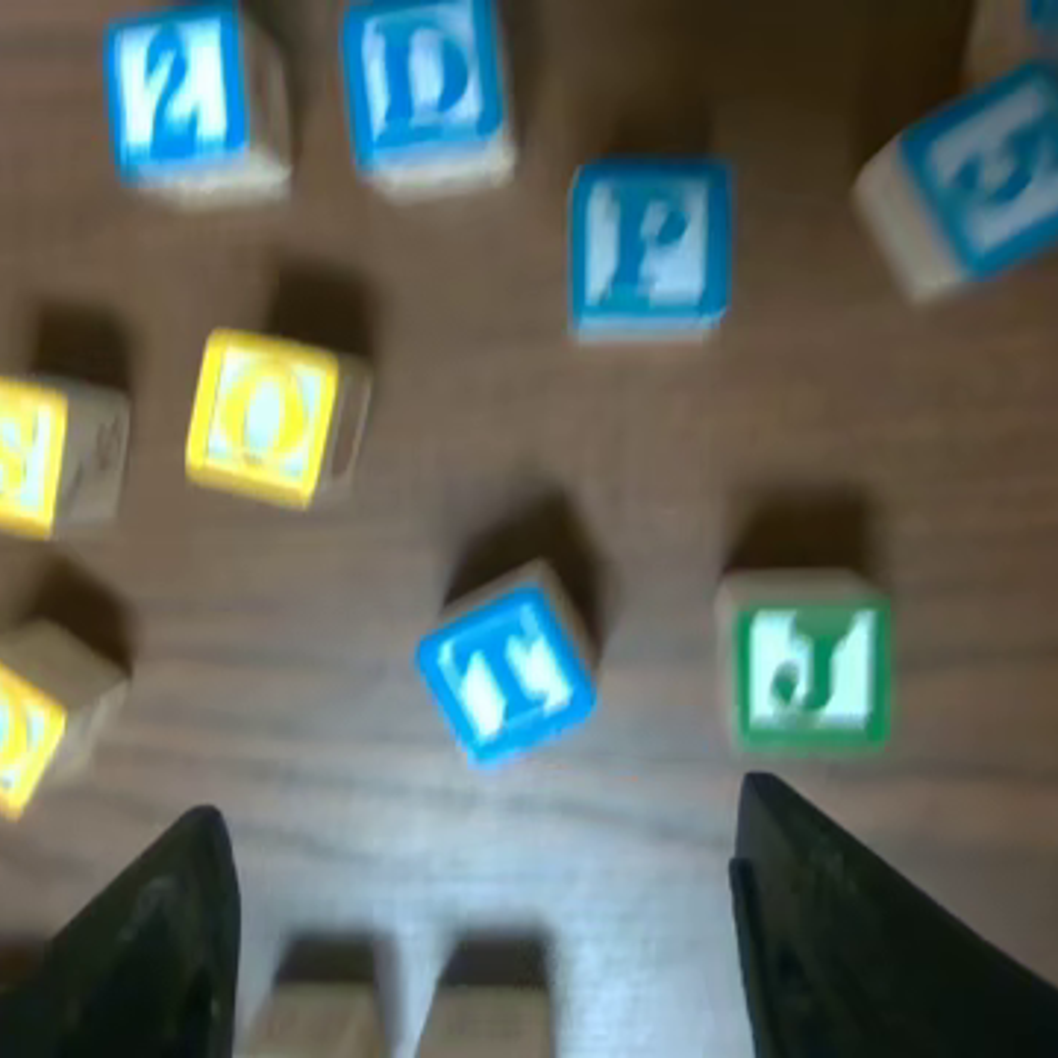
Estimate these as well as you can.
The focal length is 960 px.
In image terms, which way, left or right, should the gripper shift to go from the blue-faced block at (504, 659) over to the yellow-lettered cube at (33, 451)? Left.
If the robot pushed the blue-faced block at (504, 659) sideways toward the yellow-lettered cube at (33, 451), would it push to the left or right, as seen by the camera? Left.
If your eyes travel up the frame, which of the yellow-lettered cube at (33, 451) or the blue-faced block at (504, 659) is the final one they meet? The yellow-lettered cube.
